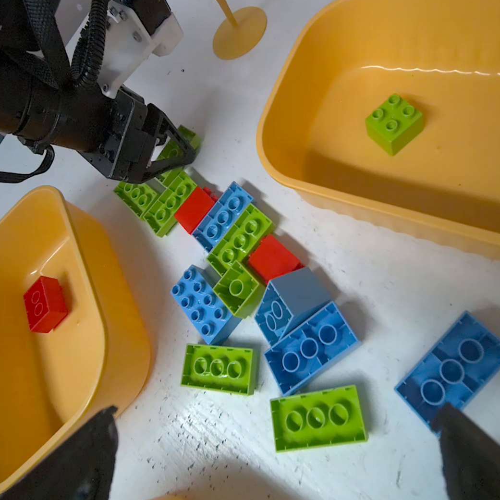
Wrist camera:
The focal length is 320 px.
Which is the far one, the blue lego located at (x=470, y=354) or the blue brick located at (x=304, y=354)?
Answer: The blue brick.
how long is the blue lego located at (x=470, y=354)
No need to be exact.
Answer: 6cm.
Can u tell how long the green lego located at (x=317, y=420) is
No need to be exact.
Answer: 6cm.
